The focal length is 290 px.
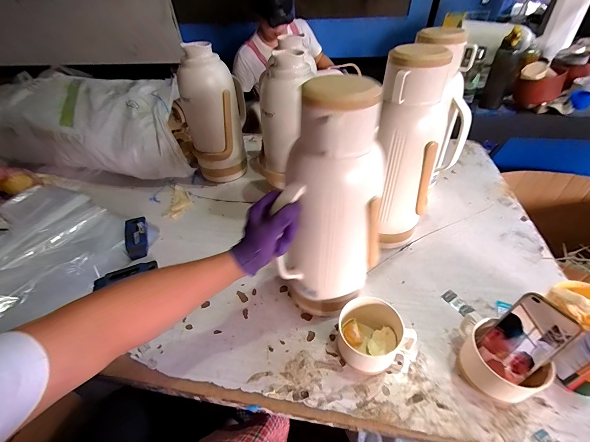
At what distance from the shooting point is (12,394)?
24.4cm

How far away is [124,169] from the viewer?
951 mm

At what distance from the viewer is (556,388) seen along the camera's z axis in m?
0.463

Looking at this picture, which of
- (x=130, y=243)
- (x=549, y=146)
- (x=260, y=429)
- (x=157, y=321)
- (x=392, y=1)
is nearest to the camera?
(x=157, y=321)

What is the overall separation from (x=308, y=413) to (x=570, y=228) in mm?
1357

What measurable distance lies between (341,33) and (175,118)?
100.5 cm

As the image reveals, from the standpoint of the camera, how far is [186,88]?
28.63 inches

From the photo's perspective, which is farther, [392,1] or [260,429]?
[392,1]

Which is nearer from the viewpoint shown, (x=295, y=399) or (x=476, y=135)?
(x=295, y=399)

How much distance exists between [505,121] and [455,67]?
62.1cm

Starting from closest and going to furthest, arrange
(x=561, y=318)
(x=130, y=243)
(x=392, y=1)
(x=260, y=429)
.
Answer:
(x=561, y=318)
(x=260, y=429)
(x=130, y=243)
(x=392, y=1)

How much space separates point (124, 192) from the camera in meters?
0.949

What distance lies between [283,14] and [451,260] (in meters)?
1.235

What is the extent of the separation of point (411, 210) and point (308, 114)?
0.407 meters

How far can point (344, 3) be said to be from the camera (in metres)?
1.450

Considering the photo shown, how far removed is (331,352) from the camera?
1.722ft

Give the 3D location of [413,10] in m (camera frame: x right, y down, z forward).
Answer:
(0.593, -1.060, 1.434)

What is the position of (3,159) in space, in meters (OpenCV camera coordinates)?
(-1.111, -0.234, 1.089)

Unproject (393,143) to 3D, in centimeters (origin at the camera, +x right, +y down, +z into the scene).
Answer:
(18.3, -14.5, 53.2)

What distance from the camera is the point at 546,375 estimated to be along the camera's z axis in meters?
0.416

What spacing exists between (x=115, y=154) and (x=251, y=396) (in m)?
0.821

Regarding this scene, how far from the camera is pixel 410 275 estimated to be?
25.71 inches

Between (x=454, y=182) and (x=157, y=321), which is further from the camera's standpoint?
(x=454, y=182)
